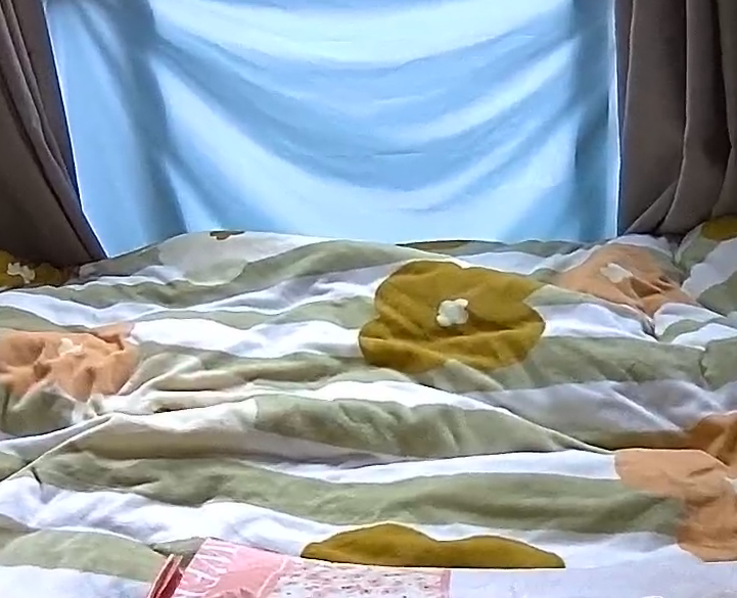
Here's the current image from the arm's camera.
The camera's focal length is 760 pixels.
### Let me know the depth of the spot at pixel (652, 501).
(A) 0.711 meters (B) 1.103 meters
(A)

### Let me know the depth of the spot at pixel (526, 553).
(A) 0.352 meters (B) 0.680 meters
(B)

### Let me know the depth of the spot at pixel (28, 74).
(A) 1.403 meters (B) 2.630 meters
(A)

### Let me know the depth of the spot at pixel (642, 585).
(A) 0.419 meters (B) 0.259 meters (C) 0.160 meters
(A)

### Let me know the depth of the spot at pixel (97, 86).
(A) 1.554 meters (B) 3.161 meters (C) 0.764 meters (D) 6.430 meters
(A)

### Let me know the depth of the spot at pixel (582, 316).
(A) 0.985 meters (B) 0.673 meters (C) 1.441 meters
(A)

